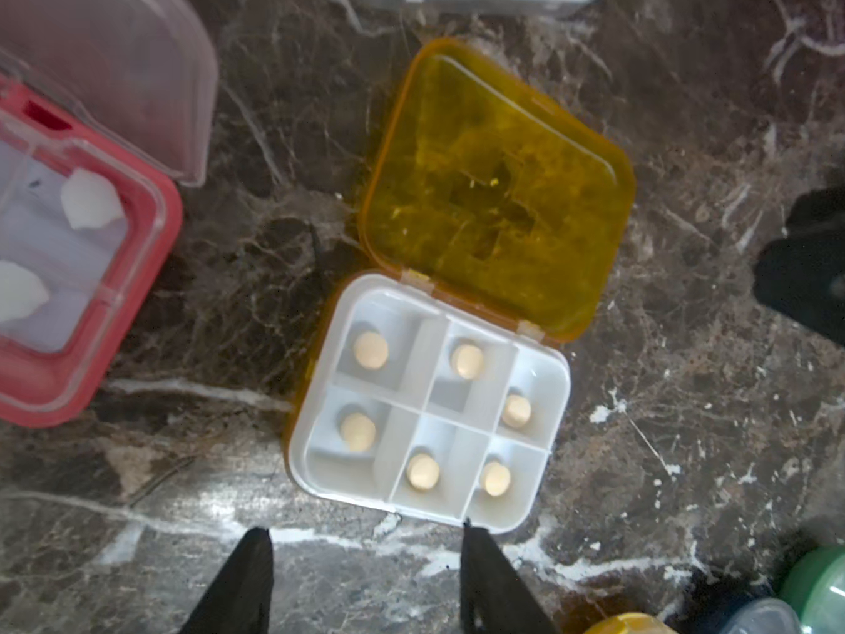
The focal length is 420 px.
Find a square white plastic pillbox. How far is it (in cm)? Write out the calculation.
Pixel: (434, 413)
Edges: (397, 511), (465, 312)
Apparent size = √((465 - 397)² + (511 - 312)²) = 210 px
Physical size ≈ 6.5 cm
Distance = focal length × physical size / apparent size = 420 × 6.5 / 210 = 13.0 cm
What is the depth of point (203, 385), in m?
0.129
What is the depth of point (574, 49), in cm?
15.9
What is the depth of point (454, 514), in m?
0.145
